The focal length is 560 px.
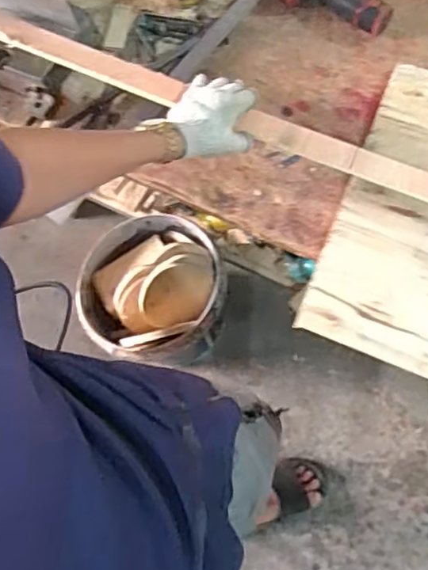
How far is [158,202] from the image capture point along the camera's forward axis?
1.318 meters

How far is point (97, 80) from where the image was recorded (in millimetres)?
776

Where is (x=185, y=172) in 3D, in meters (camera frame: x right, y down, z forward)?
(-0.038, -0.159, 0.766)

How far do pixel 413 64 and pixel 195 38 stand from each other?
13.30 inches

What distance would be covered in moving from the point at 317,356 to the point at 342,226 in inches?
28.19

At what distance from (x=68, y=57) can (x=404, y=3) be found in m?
0.518

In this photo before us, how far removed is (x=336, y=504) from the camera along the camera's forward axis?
1.314 meters

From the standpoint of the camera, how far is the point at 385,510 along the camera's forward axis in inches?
51.01

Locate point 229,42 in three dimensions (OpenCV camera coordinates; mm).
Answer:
(21, -374, 807)

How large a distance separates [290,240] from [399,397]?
752 mm

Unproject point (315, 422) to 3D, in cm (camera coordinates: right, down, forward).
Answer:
(24.0, 29.0, 135.5)

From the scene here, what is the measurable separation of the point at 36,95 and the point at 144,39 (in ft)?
0.585

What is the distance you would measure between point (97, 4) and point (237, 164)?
371 millimetres

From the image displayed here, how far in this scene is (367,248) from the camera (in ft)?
2.288

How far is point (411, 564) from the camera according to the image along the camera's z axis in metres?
1.266

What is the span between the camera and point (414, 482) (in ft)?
4.251

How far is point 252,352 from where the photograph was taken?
141.7cm

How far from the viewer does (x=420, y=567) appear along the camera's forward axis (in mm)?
1264
